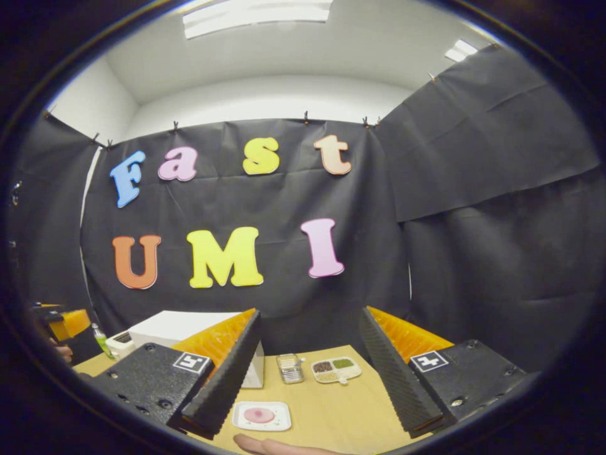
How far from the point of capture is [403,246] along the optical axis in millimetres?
1020

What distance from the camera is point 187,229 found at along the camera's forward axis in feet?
2.86

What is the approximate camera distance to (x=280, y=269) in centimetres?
90.8

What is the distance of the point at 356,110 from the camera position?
123.0cm

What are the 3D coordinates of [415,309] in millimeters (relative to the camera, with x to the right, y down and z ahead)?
(624, 515, 914)

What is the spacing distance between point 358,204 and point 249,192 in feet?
1.83

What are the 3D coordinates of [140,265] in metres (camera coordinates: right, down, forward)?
(-0.808, 0.205, 0.749)

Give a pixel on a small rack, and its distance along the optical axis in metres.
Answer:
(290, 367), 0.539 metres

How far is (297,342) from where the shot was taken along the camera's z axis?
82.8 cm

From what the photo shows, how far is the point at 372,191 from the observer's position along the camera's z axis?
105.6 centimetres

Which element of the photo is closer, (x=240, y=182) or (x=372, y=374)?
(x=372, y=374)

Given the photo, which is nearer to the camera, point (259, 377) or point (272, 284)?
point (259, 377)

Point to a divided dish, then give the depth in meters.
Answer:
[335, 370], 0.567 meters

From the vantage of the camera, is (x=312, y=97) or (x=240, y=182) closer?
(x=240, y=182)

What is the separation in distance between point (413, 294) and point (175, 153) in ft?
5.16

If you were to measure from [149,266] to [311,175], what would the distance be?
0.98 m

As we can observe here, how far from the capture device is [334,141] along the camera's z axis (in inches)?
42.59

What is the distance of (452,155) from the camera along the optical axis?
660 mm

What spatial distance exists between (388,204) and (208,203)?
957 millimetres
